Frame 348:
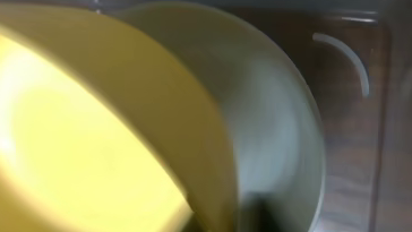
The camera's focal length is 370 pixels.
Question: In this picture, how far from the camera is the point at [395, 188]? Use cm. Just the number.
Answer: 17.1

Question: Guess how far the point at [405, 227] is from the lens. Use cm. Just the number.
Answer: 17.2

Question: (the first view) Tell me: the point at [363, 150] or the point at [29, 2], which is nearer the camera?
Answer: point at [363, 150]

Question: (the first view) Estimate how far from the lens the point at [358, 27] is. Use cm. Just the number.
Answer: 16.6

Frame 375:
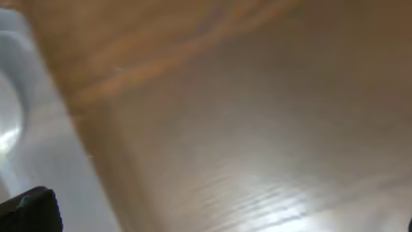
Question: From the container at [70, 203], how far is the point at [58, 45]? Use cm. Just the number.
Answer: 15.0

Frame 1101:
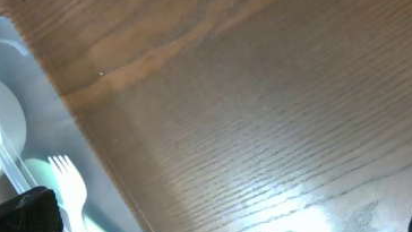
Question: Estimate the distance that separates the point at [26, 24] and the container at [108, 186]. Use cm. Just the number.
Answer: 16.2

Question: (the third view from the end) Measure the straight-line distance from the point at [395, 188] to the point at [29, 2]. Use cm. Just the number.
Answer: 23.0

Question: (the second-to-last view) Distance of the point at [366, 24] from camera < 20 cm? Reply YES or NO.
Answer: NO.

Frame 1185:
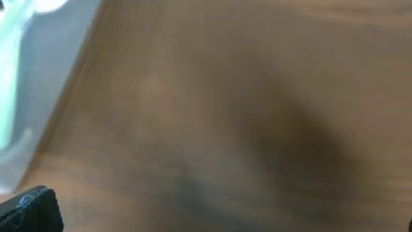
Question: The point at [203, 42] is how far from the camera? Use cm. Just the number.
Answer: 26.6

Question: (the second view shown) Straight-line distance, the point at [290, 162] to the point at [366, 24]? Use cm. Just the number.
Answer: 12.5

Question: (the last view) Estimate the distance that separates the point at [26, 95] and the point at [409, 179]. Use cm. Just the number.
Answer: 24.5

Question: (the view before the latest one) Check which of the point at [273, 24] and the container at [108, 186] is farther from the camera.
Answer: container at [108, 186]

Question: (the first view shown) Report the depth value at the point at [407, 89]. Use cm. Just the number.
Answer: 16.4

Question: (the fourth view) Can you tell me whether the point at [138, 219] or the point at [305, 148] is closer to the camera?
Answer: point at [138, 219]

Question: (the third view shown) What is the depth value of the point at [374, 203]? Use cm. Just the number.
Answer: 29.3

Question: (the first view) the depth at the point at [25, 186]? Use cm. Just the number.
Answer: 14.3

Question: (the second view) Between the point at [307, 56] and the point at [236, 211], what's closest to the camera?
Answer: point at [307, 56]

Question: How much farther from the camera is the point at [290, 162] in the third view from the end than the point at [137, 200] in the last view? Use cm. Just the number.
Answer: 9.7

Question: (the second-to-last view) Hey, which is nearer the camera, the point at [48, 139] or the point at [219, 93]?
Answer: point at [219, 93]

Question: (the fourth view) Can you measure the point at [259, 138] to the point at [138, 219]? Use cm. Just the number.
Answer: 8.6

